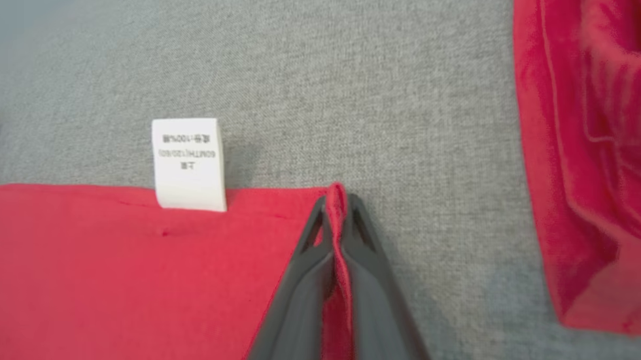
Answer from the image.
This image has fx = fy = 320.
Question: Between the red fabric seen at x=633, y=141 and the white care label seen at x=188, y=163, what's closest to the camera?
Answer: the red fabric

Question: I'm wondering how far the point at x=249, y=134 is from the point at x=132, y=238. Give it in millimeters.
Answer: 60 millimeters

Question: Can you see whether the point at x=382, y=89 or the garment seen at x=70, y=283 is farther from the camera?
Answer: the garment seen at x=70, y=283

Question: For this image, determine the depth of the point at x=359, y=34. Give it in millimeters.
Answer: 117 millimeters

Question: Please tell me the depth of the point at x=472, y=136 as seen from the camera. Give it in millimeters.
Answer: 90 millimeters

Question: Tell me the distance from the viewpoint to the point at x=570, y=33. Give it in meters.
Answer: 0.081 meters

